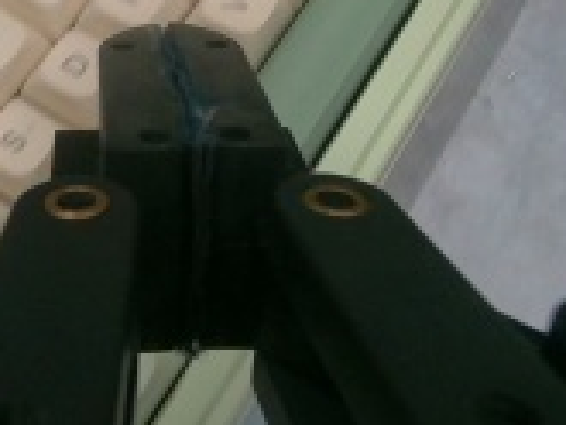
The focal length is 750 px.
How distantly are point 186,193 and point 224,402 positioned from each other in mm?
55

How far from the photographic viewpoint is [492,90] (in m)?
0.178

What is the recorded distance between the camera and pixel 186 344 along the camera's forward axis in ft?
0.304

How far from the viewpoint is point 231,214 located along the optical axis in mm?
87

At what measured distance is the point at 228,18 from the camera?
14.4 cm

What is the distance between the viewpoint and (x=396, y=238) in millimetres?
77

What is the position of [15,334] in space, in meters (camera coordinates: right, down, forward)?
(-0.022, 0.010, 0.059)

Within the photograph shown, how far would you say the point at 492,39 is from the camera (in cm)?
18.2

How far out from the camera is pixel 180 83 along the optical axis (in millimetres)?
98

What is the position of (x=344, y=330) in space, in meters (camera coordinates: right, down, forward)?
(0.005, 0.010, 0.067)

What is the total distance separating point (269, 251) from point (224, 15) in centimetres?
7.5

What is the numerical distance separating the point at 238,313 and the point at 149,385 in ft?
0.128

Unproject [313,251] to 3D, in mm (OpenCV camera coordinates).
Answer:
(2, 4, 74)

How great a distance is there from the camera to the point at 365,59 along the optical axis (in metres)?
0.148

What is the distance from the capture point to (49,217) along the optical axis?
0.239ft

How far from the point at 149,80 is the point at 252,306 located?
0.033m
